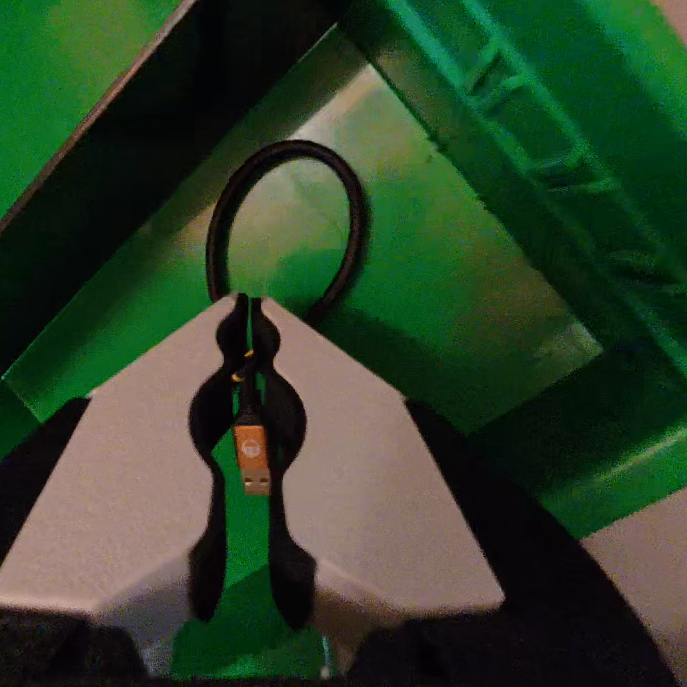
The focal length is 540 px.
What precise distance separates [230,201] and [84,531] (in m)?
0.129

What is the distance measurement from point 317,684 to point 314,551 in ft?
0.061

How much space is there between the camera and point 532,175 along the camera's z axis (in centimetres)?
12.5

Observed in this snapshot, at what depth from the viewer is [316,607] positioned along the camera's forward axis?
0.073 metres

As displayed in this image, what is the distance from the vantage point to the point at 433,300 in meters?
0.184

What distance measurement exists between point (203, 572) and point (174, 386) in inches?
1.45

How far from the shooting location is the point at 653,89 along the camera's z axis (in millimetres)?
77

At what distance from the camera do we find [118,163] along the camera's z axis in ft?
0.418

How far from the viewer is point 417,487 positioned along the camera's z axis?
0.082 m

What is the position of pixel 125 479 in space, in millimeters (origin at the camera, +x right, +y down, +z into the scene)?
(-33, 21, 76)

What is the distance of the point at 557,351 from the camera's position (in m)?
0.186

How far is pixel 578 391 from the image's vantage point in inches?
6.92

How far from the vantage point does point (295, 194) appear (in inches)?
7.07

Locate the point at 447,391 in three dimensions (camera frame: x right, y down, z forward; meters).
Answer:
(0.033, 0.017, 0.191)

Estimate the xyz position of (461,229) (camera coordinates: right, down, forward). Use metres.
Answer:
(0.034, -0.035, 0.178)
